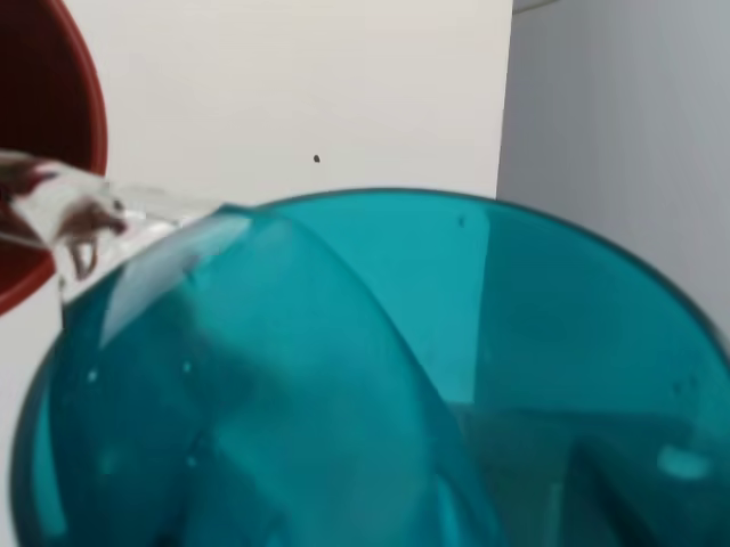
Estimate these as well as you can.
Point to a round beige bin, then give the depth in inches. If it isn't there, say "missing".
missing

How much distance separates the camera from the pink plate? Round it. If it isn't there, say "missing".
missing

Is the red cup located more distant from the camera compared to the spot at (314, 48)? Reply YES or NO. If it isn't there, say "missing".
NO

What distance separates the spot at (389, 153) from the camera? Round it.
approx. 13 in

